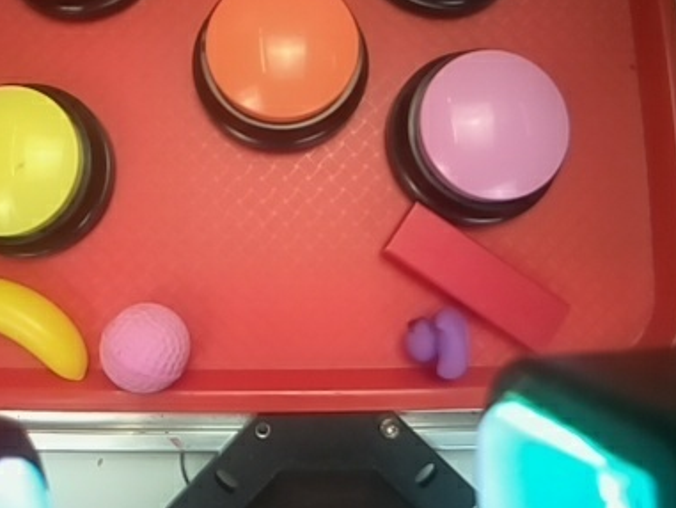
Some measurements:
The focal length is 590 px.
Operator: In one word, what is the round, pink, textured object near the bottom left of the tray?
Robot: Ball
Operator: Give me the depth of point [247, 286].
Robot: Approx. 0.288m.
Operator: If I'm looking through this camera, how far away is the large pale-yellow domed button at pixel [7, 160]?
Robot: Approx. 0.244m.
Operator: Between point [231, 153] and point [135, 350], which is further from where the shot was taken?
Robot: Point [231, 153].
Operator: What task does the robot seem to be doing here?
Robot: It seems to be handling or pressing items in a red tray of colourful domed buttons and small objects.
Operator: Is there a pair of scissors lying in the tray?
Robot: No, there are no scissors in the tray.
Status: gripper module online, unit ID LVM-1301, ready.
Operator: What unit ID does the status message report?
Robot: The status message reports the unit ID LVM-1301.
